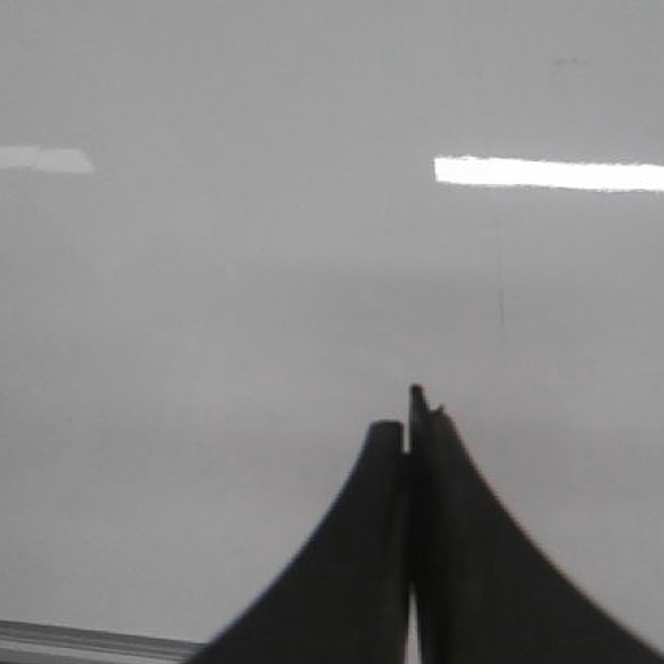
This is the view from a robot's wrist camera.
### Looking down the gripper's axis, how far ahead of the tips is the whiteboard at (x=213, y=42) (cm)?
Still 23.2 cm.

### Relative to the TCP, is the edge strip at (x=21, y=637) off to the right?
No.

### How far to the side of the end effector does the whiteboard at (x=213, y=42) lie (cm)?
Close to 8.0 cm left.

